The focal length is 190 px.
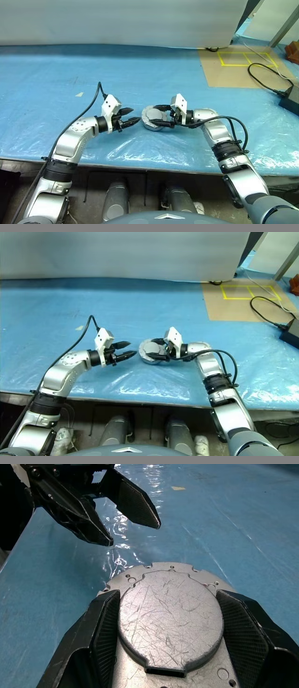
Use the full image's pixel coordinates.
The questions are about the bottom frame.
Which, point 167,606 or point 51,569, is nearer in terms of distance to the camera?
point 167,606

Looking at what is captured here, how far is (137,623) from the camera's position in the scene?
3.33 inches

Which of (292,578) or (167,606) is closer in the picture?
(167,606)

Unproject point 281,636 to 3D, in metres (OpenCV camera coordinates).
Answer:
(0.045, 0.020, 0.061)

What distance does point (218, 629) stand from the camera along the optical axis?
0.265 ft

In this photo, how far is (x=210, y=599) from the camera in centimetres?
9.3

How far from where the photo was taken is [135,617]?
0.087 m

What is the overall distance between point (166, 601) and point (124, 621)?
2.3cm

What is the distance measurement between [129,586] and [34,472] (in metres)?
0.099

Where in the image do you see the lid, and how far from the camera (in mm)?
(170,620), 85 mm

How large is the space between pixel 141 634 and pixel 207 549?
0.176 metres

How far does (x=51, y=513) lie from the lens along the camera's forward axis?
12.5 centimetres

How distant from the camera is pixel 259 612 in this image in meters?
0.072

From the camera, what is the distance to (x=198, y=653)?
0.073 metres

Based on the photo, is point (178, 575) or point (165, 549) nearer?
point (178, 575)

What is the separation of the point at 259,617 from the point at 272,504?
338 mm

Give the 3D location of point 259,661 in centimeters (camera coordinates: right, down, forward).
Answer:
(3.9, 2.9, 6.3)

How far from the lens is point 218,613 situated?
0.284ft
